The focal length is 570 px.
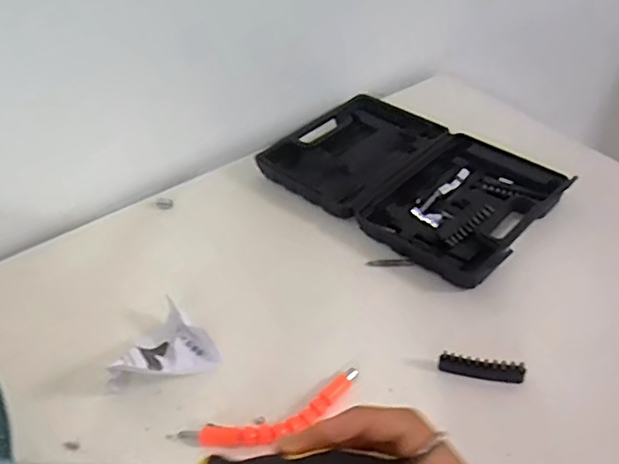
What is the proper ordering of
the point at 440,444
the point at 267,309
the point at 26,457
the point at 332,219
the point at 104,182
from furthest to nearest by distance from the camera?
1. the point at 104,182
2. the point at 332,219
3. the point at 267,309
4. the point at 26,457
5. the point at 440,444

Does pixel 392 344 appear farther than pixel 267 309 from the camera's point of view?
No

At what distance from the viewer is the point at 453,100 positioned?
0.860m

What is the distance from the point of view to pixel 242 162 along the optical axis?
762mm

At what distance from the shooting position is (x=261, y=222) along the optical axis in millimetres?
685

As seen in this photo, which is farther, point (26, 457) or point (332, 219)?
point (332, 219)

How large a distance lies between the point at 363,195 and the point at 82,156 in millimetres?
777

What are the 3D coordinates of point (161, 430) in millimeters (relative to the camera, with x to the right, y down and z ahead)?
(-123, 170, 505)

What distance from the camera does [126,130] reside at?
1205 millimetres

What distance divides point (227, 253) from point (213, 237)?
0.032m

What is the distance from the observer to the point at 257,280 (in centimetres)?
62.5

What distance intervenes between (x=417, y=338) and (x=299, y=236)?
0.636ft

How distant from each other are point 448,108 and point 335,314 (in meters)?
0.458

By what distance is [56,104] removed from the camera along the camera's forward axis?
1150mm

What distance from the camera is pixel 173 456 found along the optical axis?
1.579 ft

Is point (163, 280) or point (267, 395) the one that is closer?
point (267, 395)

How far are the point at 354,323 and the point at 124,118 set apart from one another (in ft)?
2.669

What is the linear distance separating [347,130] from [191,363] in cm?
37.5

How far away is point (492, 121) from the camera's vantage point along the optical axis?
80.0 centimetres

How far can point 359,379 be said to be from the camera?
510mm

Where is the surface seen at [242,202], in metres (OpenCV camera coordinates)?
(-0.079, -0.035, 0.712)

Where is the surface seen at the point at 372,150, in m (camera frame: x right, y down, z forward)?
(0.084, -0.104, 0.730)

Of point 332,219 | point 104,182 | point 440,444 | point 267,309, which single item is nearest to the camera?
point 440,444
